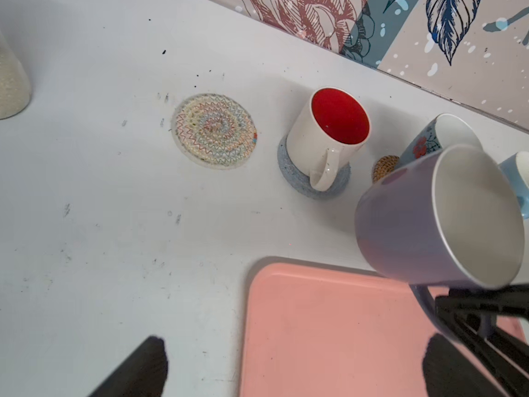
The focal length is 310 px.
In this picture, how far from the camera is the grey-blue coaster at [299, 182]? 40.3 centimeters
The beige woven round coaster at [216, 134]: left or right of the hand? left
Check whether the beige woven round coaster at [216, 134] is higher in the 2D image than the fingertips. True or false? true
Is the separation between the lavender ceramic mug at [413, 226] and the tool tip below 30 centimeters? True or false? true
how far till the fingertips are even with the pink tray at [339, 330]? 16.3 centimeters
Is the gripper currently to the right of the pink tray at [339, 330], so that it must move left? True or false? false
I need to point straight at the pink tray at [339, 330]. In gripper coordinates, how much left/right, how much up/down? 5.0 centimeters right, 20.4 centimeters down
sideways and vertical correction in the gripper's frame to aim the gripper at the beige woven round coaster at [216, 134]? 9.4 centimeters left, 4.8 centimeters down
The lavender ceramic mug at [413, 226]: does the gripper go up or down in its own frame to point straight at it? down
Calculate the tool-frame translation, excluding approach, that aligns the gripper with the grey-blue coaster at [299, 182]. 0.9 centimeters right, 10.6 centimeters down
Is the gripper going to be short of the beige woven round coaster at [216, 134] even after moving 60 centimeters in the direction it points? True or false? false
